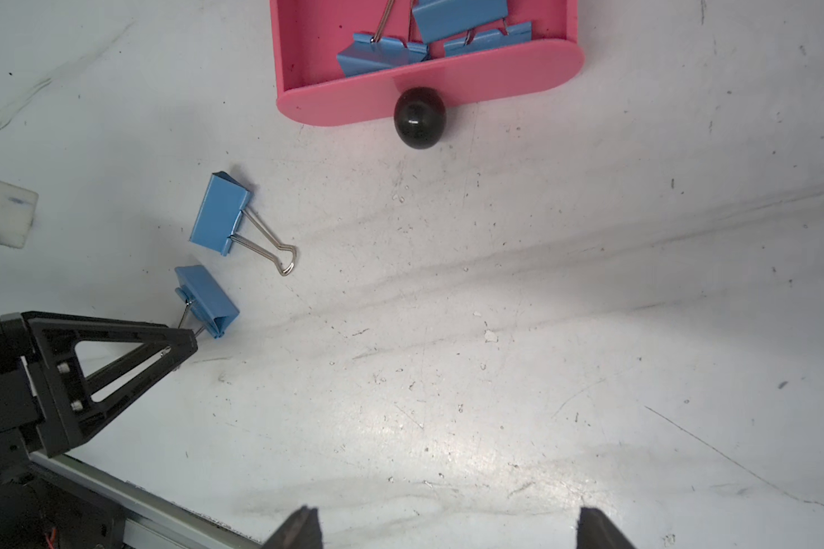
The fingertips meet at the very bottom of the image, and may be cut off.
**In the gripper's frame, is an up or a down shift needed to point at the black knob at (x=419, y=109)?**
up

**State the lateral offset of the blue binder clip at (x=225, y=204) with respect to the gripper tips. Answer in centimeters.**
16.1cm to the left

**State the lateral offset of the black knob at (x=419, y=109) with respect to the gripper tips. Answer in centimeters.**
1.9cm to the left

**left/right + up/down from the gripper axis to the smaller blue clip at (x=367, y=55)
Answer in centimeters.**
5.2cm to the left, 11.8cm up

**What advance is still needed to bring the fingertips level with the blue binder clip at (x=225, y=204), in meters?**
0.207m

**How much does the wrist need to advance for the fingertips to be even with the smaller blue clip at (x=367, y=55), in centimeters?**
20.5cm

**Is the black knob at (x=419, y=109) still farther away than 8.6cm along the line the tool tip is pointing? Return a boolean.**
true

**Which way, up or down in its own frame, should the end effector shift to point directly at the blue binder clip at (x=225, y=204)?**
up

